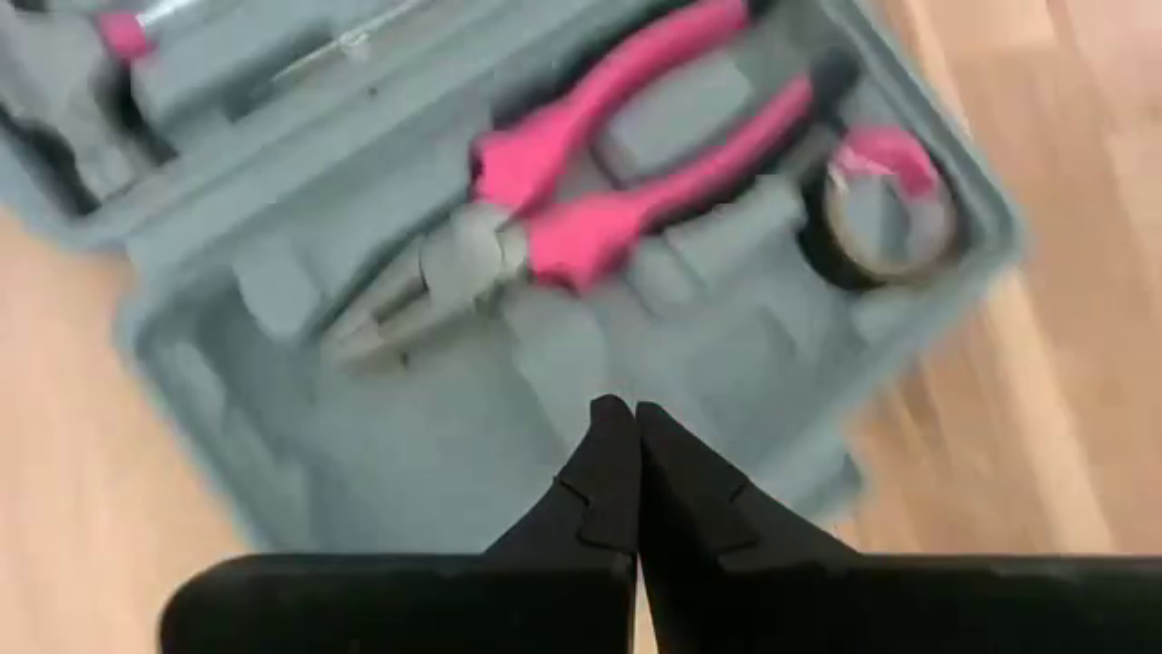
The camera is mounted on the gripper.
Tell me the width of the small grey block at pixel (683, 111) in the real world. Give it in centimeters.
2.2 centimeters or so.

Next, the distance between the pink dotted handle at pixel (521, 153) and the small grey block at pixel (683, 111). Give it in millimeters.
Around 48 millimeters, point to point.

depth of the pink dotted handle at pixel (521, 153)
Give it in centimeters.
The camera is 15.3 centimeters from the pink dotted handle at pixel (521, 153).

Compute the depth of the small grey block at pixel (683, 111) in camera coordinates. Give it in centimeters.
Somewhere near 16.5 centimeters.

